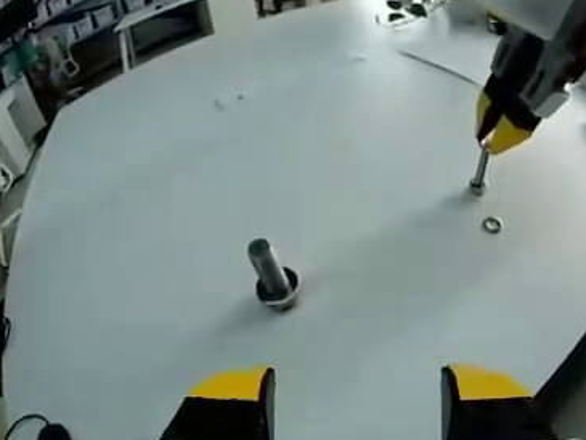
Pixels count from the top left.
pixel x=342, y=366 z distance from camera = 9.3 inches.
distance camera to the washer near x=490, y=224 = 11.5 inches.
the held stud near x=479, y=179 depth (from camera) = 12.4 inches.
